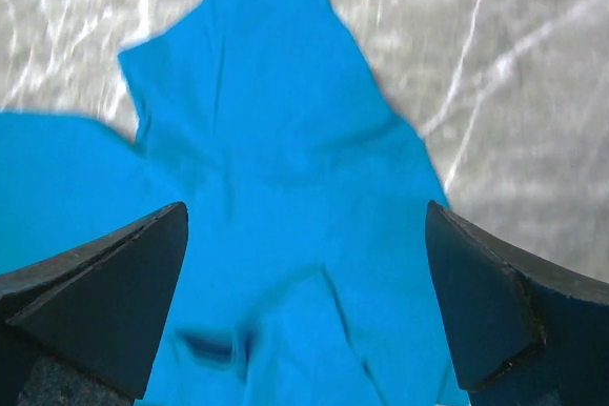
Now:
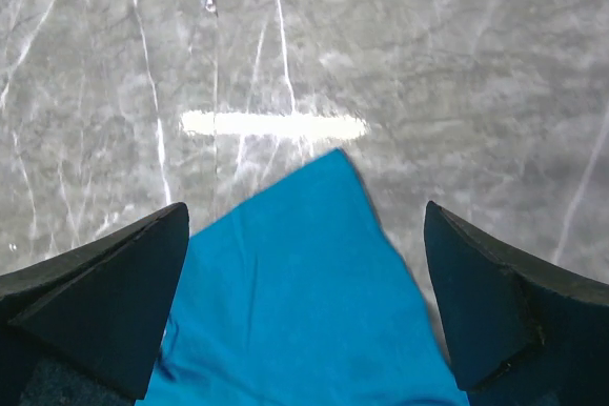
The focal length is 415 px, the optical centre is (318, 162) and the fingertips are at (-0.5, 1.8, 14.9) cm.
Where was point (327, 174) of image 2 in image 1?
out of view
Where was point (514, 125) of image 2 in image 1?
out of view
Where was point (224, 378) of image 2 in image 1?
[191, 155]
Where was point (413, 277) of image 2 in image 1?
[361, 48]
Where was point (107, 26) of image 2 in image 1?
out of view
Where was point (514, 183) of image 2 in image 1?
out of view
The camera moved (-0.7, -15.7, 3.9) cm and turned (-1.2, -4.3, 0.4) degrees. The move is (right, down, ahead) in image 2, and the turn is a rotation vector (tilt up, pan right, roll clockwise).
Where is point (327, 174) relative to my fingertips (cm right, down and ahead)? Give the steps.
In image 1: out of view, so can't triangulate
Depth ≈ 25.5 cm
Right of the camera = (x − centre x) × depth ÷ focal length = (327 − 318) × 25.5 ÷ 415 = 0.6 cm
Down from the camera = (y − centre y) × depth ÷ focal length = (174 − 162) × 25.5 ÷ 415 = 0.7 cm
From the fingertips = (right, down, depth) − fingertips = (0.6, 0.7, 25.5) − (-0.5, 1.8, 14.9) = (1.1, -1.1, 10.6) cm
Between the fingers? no
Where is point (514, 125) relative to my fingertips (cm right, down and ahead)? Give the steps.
In image 1: out of view, so can't triangulate
Depth ≈ 22.7 cm
Right of the camera = (x − centre x) × depth ÷ focal length = (514 − 318) × 22.7 ÷ 415 = 10.7 cm
Down from the camera = (y − centre y) × depth ÷ focal length = (125 − 162) × 22.7 ÷ 415 = -2.0 cm
From the fingertips = (right, down, depth) − fingertips = (10.7, -2.0, 22.7) − (-0.5, 1.8, 14.9) = (11.2, -3.8, 7.8) cm
Between the fingers? no
